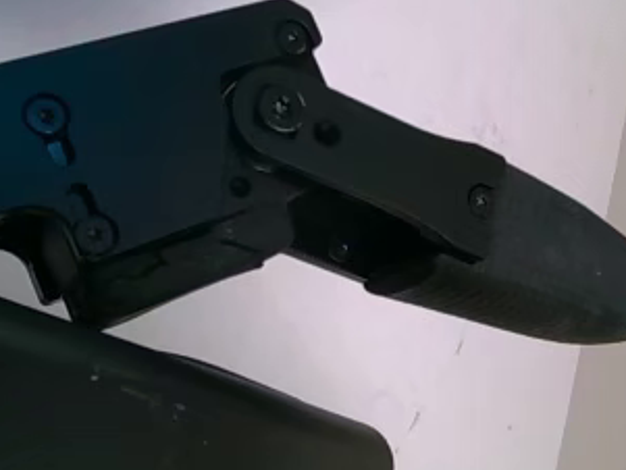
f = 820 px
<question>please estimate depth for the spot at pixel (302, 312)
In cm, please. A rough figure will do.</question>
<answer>30cm</answer>
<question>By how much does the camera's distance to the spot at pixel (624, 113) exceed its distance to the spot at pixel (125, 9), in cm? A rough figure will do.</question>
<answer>40cm</answer>
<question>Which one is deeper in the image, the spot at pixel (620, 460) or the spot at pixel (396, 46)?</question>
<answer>the spot at pixel (620, 460)</answer>
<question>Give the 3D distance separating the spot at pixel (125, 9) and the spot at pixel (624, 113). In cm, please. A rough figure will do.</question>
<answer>49cm</answer>
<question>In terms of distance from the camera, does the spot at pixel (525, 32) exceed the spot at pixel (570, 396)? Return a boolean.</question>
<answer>false</answer>
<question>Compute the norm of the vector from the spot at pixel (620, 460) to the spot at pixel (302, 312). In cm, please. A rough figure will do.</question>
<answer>40cm</answer>
